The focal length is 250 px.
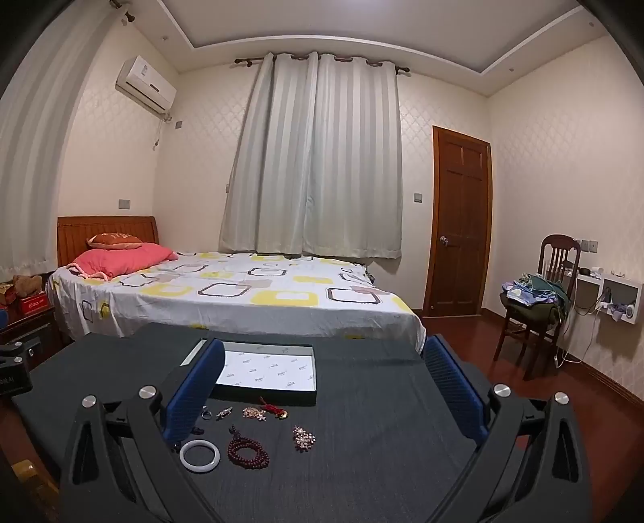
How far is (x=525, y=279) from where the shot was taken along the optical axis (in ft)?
4.19

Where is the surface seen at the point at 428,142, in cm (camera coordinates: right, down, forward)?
(106.9, -133.8, 215.1)

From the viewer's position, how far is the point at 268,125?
1985 mm

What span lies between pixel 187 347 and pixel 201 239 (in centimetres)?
185.6

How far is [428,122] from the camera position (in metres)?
2.11

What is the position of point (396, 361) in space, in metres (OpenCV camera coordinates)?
(0.195, 0.248, 0.622)

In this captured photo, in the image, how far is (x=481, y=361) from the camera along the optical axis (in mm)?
1491

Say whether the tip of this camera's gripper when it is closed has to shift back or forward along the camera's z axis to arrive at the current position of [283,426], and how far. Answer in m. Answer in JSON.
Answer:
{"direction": "forward", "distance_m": 0.253}

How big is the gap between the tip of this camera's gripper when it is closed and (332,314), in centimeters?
73.4

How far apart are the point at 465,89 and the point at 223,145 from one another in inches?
114.63

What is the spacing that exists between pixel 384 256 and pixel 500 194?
5.334 ft

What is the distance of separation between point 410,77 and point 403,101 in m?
0.41

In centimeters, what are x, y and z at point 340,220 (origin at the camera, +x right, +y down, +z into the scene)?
(13.5, -45.1, 216.3)

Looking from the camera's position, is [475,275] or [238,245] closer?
[238,245]

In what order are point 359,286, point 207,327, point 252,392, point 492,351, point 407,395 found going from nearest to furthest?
1. point 252,392
2. point 407,395
3. point 207,327
4. point 359,286
5. point 492,351

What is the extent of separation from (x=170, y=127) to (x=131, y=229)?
1.22m

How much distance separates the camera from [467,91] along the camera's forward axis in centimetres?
205.3

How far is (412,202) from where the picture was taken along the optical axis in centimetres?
224.8

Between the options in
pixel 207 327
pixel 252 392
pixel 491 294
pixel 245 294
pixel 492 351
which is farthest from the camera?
pixel 491 294

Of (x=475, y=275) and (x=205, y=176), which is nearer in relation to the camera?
(x=205, y=176)

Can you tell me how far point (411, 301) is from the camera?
2.43 meters

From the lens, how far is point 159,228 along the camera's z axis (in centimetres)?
216.3

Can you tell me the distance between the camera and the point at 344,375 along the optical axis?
1.852 ft

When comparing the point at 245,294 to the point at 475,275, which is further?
the point at 475,275

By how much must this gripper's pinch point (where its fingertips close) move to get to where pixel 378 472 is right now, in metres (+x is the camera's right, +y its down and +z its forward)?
(0.082, 0.276, 0.150)

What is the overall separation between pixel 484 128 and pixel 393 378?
3091 mm

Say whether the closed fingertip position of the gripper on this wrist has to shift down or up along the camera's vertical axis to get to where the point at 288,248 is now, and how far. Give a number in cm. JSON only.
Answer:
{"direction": "up", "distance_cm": 23.3}
